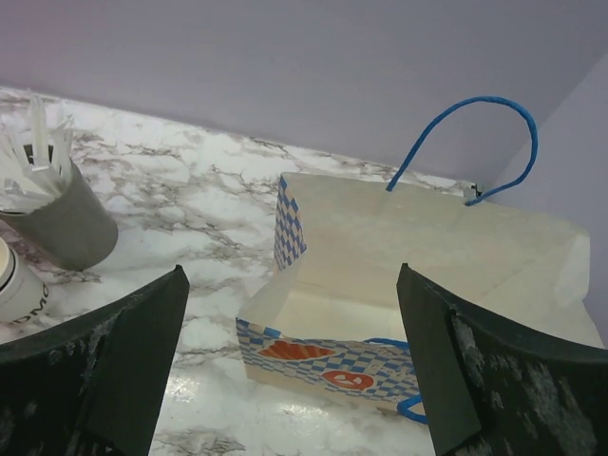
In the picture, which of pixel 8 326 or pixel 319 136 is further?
pixel 319 136

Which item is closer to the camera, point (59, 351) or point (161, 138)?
point (59, 351)

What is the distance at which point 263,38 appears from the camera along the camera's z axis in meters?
0.533

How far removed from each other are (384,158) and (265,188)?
0.233 meters

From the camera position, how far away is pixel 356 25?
49.3 centimetres

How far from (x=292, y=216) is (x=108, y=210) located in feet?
1.356

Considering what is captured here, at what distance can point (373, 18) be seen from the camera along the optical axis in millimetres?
481

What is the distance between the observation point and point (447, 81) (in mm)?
541

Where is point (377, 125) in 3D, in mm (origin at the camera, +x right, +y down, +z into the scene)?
(122, -178, 638)

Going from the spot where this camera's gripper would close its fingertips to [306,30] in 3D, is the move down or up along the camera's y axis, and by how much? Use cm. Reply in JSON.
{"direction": "up", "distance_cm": 29.5}

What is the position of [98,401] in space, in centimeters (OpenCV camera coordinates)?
(-4.9, 4.0, 8.6)

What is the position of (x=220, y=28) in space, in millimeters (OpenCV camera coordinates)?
(-123, -289, 531)

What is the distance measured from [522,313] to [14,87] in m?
0.915

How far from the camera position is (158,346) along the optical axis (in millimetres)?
121

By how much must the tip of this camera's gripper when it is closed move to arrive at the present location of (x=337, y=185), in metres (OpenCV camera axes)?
(0.034, -0.060, 0.188)

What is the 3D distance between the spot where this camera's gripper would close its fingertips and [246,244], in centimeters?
45.8

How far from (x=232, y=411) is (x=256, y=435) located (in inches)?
1.70

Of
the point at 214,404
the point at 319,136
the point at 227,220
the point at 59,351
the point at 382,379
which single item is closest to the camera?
the point at 59,351

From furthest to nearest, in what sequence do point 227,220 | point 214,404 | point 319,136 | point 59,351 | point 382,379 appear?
point 319,136, point 227,220, point 214,404, point 382,379, point 59,351

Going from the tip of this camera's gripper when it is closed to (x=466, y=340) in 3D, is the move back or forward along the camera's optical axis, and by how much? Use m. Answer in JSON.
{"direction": "back", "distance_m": 0.062}

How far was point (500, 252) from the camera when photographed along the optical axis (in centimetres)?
37.7

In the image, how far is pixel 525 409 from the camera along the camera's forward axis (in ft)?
0.209

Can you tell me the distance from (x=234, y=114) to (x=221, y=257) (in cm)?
26.9

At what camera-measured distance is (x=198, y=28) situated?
535 mm

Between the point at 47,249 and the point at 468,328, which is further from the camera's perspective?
the point at 47,249

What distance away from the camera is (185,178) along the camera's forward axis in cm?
64.8

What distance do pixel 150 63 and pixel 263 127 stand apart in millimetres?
212
